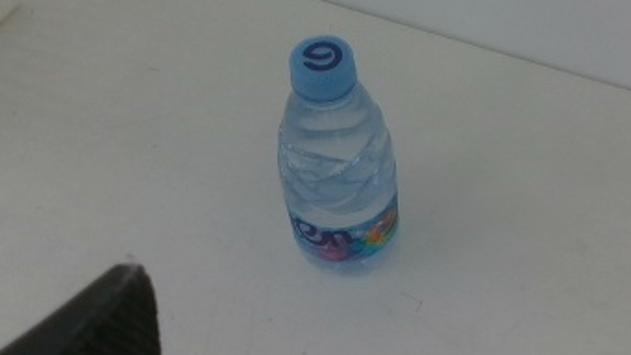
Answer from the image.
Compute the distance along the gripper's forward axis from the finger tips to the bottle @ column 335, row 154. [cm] 28.2 centimetres
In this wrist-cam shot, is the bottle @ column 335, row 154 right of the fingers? No
